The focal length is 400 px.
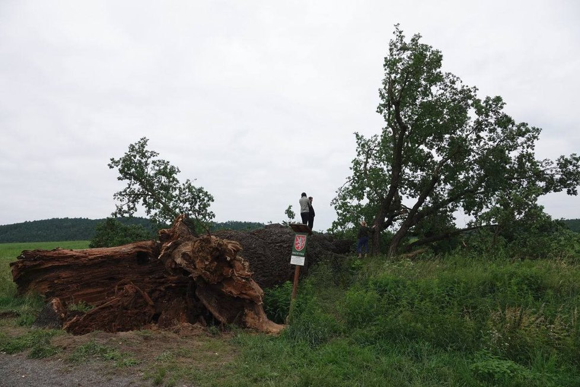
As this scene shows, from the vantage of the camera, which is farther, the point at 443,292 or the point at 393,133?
the point at 393,133

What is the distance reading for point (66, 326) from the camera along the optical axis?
24.2ft

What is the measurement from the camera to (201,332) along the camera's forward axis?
7664mm

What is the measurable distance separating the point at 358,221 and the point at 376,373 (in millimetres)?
10713

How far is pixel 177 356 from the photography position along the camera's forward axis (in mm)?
6262

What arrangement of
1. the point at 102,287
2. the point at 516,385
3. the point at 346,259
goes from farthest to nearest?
the point at 346,259, the point at 102,287, the point at 516,385

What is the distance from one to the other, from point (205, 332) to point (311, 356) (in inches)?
98.7

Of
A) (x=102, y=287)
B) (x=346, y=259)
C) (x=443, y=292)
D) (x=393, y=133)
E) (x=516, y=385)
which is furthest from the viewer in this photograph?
(x=393, y=133)

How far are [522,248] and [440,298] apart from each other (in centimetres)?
700

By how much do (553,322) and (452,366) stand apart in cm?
227

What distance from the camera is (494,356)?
5934 millimetres

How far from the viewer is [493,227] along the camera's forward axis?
14258 mm

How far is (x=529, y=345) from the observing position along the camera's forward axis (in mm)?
5996

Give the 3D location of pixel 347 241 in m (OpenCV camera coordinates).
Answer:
(2.22, 1.85, 15.40)

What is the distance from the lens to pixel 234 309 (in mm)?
8492

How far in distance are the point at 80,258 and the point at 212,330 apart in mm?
4122

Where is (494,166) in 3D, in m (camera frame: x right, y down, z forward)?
(7.51, -0.99, 14.77)

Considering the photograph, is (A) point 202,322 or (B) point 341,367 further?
(A) point 202,322

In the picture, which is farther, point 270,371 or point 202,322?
point 202,322

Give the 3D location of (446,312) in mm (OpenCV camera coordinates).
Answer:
(2808, 2128, 7191)

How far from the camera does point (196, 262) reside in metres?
8.02

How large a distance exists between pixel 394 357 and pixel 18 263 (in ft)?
29.4

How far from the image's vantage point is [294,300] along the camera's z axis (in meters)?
8.56
